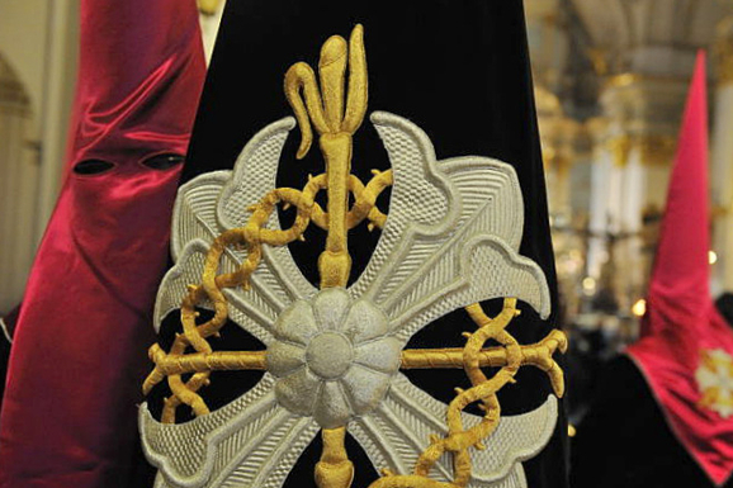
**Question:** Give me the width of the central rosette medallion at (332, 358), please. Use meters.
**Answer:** 0.070

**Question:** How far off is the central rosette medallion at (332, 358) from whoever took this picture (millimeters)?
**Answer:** 839

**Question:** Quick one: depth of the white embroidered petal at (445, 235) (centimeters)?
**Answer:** 85.9

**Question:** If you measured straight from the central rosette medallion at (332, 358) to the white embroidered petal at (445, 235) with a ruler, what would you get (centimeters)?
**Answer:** 9.6

